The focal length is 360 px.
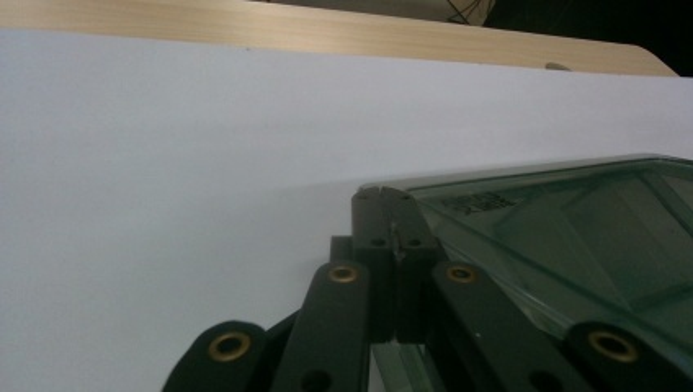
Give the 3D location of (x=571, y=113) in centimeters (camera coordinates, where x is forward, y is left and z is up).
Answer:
(30.9, -19.7, 7.3)

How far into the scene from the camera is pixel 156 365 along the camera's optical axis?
12.5cm

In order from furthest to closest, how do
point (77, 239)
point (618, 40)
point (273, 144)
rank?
point (618, 40) → point (273, 144) → point (77, 239)

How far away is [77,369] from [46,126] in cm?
11.5

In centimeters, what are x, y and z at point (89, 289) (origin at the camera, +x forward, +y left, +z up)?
(13.3, 9.8, -3.5)

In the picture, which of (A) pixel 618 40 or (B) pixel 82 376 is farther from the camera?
(A) pixel 618 40

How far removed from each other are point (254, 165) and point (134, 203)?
57 millimetres

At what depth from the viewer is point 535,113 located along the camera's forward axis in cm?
29.3

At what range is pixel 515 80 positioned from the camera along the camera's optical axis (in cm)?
31.4

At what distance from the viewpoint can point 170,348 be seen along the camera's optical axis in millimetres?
129

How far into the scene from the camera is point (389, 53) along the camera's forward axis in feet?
1.071

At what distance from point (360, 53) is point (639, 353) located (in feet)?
0.991

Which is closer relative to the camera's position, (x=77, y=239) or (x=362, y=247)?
(x=362, y=247)

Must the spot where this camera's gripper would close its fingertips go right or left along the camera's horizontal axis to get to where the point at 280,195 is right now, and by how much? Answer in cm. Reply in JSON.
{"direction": "left", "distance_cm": 4.3}

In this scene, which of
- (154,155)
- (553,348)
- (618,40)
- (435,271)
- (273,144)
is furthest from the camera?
(618,40)

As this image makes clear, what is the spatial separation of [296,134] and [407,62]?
0.425 ft

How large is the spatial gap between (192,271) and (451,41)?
344 mm

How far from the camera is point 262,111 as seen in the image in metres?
0.209

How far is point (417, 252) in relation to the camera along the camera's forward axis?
0.078 metres

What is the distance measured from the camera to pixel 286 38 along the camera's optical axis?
0.974 ft

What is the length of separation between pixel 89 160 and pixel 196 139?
1.90 inches

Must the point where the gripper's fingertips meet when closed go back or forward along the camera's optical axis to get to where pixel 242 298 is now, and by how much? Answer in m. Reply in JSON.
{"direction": "forward", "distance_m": 0.033}

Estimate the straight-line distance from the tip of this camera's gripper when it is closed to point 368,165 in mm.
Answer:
98

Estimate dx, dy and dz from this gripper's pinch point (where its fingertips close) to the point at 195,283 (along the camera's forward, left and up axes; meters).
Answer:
(0.031, 0.072, -0.028)

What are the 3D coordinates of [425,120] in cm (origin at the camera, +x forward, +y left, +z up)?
(24.7, -5.5, 5.3)

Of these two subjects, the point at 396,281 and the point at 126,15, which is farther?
the point at 126,15

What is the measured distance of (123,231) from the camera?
14.9 centimetres
